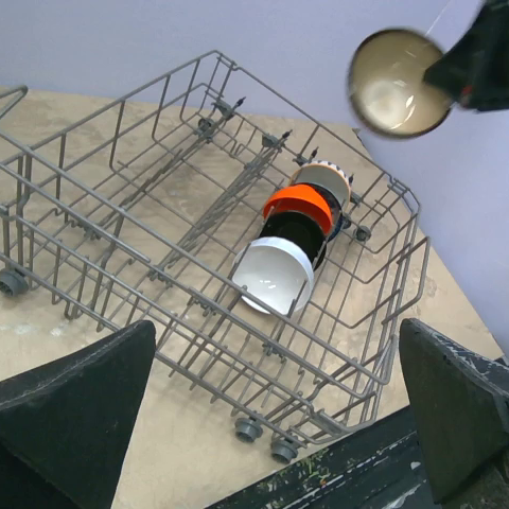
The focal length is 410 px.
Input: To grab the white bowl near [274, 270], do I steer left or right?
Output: Relative to the gripper, the white bowl near [274, 270] is on the left.
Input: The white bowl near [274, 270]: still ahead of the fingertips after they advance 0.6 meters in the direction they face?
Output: no
